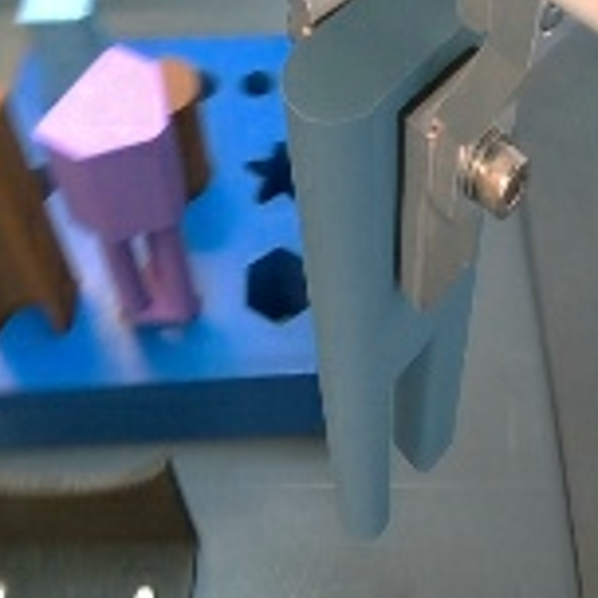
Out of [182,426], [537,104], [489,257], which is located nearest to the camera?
[182,426]

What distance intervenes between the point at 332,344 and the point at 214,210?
0.802 ft

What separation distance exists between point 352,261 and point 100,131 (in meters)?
0.172

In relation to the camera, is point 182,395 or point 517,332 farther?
point 517,332

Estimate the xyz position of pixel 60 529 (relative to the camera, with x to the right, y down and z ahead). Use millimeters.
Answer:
(-122, 89, 323)

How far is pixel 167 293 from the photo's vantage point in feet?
1.104

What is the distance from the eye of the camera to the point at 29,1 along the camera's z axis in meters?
0.413

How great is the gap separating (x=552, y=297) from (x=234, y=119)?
23.1 centimetres

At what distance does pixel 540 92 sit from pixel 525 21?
0.403 m

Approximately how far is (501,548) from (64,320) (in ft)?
0.847

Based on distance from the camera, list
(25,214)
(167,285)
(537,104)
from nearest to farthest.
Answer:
(25,214), (167,285), (537,104)

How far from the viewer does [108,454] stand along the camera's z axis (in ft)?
1.214

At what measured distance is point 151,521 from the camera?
31.6 centimetres

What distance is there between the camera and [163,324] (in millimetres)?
350

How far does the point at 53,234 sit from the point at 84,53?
125 millimetres

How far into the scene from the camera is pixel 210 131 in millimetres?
424

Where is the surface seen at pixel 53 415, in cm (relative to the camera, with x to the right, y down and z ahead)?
(-13.5, 4.9, 35.2)

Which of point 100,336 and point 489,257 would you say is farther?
point 489,257

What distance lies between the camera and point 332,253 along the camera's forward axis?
13.7cm

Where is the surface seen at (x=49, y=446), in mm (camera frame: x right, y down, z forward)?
(-145, 65, 371)

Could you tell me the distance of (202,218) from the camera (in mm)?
387

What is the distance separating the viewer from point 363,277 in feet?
0.462
